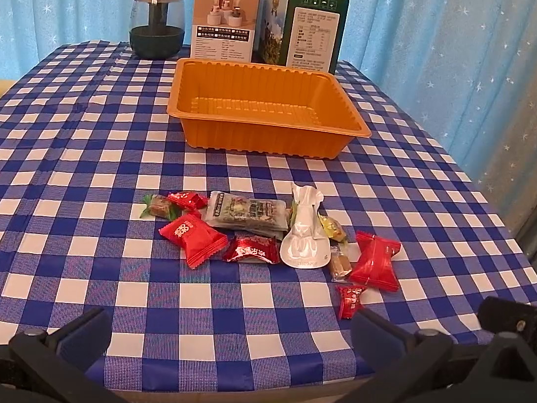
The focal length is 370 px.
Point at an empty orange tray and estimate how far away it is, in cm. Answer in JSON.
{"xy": [266, 79], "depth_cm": 60.2}
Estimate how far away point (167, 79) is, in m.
0.675
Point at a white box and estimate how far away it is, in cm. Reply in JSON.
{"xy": [223, 20], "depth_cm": 69.1}
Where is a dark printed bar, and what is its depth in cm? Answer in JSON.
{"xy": [248, 211], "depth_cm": 38.5}
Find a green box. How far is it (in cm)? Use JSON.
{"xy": [308, 27], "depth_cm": 63.4}
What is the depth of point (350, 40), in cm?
91.1
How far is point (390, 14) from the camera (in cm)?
87.6
